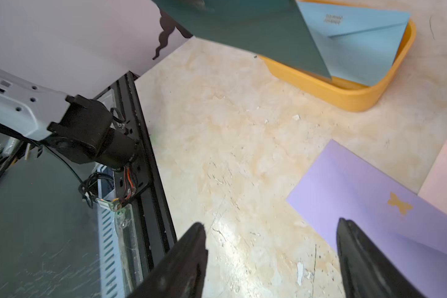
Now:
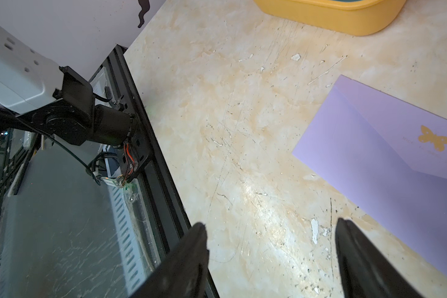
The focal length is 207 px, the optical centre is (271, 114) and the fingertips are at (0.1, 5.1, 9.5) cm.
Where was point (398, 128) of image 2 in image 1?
[373, 191]
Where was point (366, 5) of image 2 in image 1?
[356, 94]
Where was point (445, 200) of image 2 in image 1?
[406, 256]
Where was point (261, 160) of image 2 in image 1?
[258, 202]
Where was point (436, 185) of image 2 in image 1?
[399, 242]
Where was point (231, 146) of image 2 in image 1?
[231, 185]
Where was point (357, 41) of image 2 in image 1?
[345, 114]
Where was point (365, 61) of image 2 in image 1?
[351, 132]
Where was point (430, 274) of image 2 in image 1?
out of view
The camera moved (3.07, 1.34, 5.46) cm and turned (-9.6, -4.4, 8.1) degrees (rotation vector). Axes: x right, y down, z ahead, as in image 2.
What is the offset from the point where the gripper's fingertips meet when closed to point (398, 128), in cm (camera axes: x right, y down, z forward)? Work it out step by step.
Match in image 1: (373, 191)
Lens distortion: small, but non-square pixels can throw off triangulation
Depth ≈ 21.2 cm
Right of the camera = (x − centre x) × depth ÷ focal length = (398 − 271) × 21.2 ÷ 207 = 13.0 cm
Down from the camera = (y − centre y) × depth ÷ focal length = (128 − 114) × 21.2 ÷ 207 = 1.4 cm
From the fingertips = (right, down, depth) − fingertips = (13.0, 1.4, 21.2) − (0.1, 5.1, 9.5) = (12.9, -3.7, 11.7) cm
Is that point where the fingertips would close? no
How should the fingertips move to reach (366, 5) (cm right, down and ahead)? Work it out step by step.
Match in image 1: (356, 94)
Lens distortion: small, but non-square pixels can throw off triangulation
Depth ≈ 20.2 cm
Right of the camera ≈ 9.3 cm
Down from the camera ≈ -9.9 cm
From the fingertips = (right, down, depth) − fingertips = (9.3, -9.9, 20.2) − (0.1, 5.1, 9.5) = (9.2, -15.0, 10.7) cm
Is that point where the fingertips would close? no
